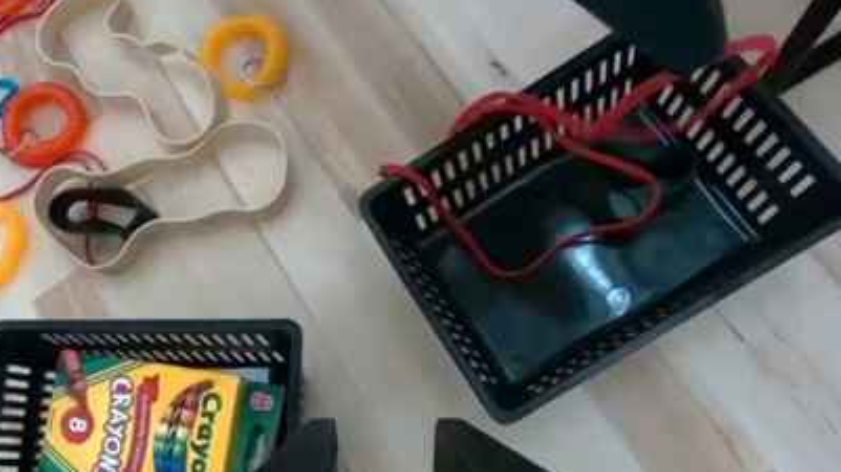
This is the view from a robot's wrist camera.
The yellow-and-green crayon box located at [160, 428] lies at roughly thirty-one centimetres from the camera.
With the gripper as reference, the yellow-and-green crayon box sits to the left.
